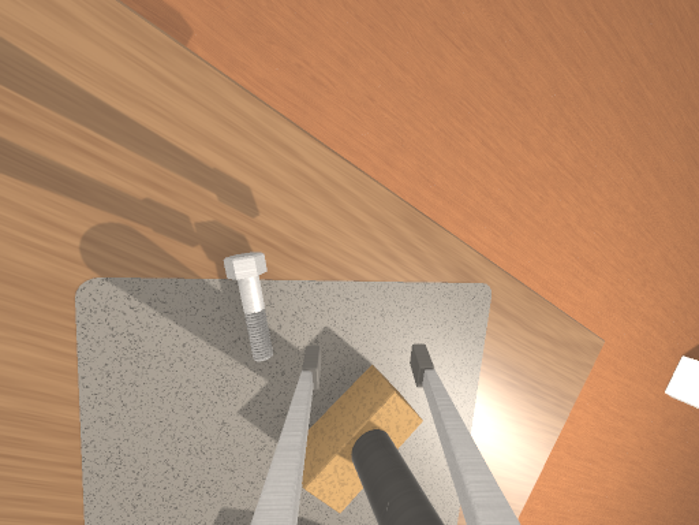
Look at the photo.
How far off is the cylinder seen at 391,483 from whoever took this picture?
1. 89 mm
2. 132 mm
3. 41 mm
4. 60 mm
2

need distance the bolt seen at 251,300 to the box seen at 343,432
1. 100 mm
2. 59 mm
1

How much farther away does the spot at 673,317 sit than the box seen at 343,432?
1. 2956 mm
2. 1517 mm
2

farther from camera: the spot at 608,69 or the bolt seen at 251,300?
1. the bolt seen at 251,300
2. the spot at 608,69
2

